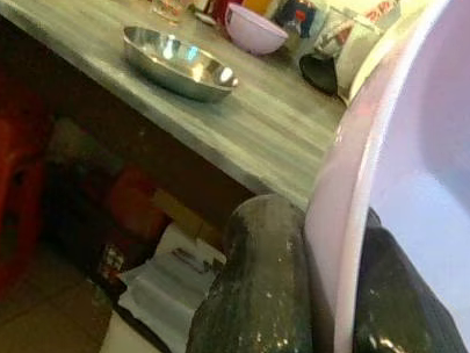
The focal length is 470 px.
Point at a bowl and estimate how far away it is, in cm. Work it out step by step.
Pixel: (254, 33)
Edges: (227, 18), (278, 47)
Apparent size = √((278 - 227)² + (47 - 18)²) = 59 px
True size ≈ 11.7 cm
Distance from the camera = focal length · true size / apparent size = 470 · 11.7 / 59 = 93.2 cm
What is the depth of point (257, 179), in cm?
44.9
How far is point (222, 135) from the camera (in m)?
0.495
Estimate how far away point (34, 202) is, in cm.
103.5
